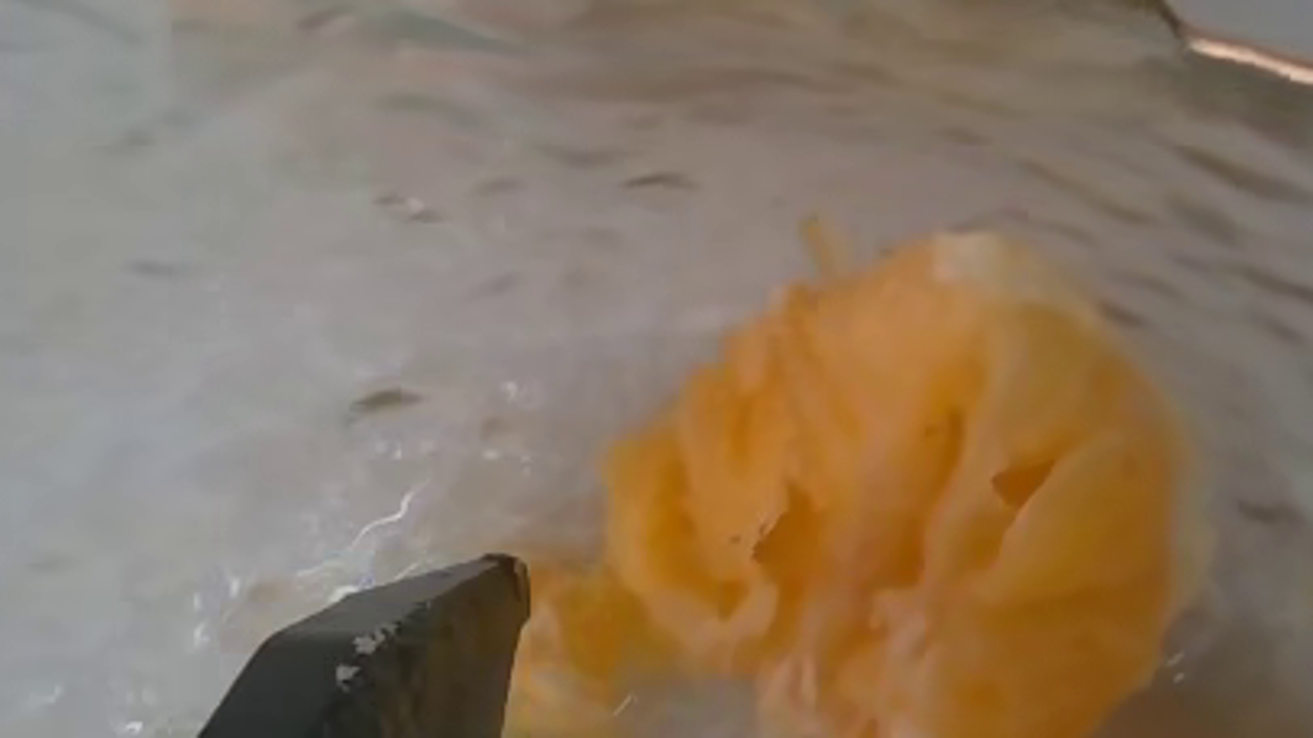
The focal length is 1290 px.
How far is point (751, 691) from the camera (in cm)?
12.5
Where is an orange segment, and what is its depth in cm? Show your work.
Location: (900, 513)
Edges: (741, 331), (1108, 709)
Size in the image = √((1108 - 741)² + (709 - 331)²) = 527 px
True size ≈ 4.8 cm
Distance from the camera = focal length × true size / size in the image = 1290 × 4.8 / 527 = 11.7 cm
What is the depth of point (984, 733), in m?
0.108
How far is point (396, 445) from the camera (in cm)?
13.4
